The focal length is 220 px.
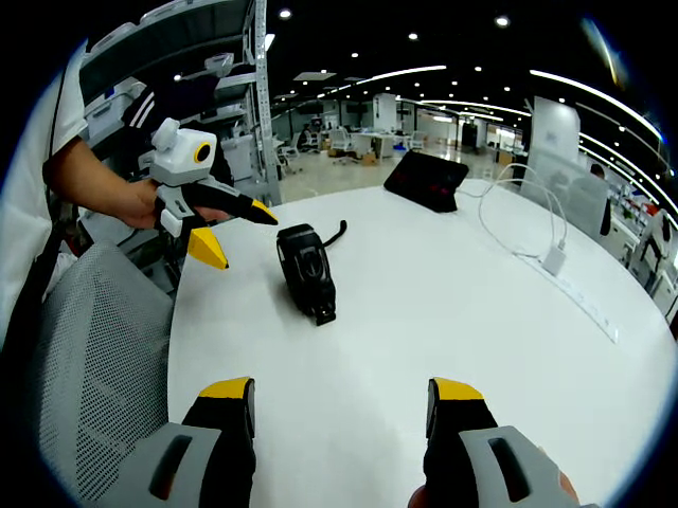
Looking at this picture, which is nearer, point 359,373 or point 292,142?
point 359,373

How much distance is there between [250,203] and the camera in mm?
278

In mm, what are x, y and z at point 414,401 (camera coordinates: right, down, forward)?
(62, 116, 163)

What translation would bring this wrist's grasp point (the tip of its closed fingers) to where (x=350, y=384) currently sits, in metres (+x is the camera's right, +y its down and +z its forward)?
(0.003, 0.042, 0.056)

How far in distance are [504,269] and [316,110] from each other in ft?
19.583

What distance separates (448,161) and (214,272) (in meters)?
0.578

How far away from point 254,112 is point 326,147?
3901 millimetres

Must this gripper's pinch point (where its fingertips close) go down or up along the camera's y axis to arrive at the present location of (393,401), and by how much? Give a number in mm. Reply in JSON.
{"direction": "down", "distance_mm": 53}

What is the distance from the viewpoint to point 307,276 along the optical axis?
228 millimetres

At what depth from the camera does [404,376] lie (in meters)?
0.185

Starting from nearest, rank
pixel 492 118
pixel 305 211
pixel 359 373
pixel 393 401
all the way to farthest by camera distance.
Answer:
pixel 393 401 → pixel 359 373 → pixel 305 211 → pixel 492 118

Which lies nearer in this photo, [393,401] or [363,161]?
[393,401]

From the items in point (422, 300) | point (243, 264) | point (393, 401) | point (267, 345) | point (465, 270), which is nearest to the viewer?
point (393, 401)

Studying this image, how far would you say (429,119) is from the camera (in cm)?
447.0

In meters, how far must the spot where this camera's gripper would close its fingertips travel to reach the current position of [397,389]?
0.081

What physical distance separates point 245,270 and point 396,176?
49.1 cm

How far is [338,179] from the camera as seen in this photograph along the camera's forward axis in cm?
330.5

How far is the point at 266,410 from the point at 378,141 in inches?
194.27

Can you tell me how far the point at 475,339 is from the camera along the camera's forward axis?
0.208 m

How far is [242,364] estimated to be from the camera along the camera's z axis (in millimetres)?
198

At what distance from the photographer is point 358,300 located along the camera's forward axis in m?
0.268

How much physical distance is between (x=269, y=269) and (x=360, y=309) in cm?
15.8

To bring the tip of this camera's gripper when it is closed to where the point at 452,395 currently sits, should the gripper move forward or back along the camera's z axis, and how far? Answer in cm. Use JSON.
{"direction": "back", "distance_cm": 4.7}

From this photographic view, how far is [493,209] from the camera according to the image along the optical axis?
514 mm

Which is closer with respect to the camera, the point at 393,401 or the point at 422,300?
the point at 393,401

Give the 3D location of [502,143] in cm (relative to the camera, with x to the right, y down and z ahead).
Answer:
(397.5, -312.1, 386.4)

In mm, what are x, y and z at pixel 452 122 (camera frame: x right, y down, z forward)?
(2843, -3789, 4371)
